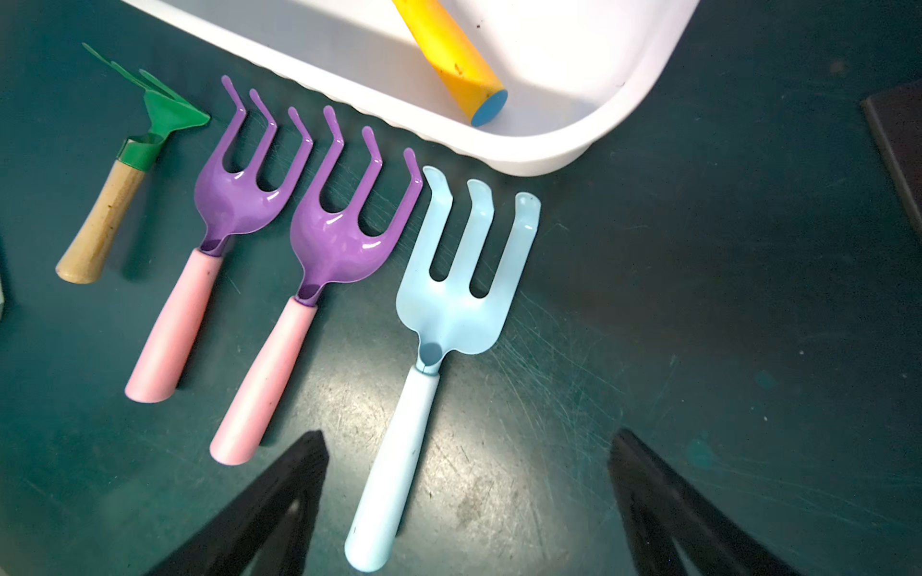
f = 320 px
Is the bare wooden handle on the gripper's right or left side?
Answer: Left.
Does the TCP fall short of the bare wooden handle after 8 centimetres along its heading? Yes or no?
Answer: Yes.
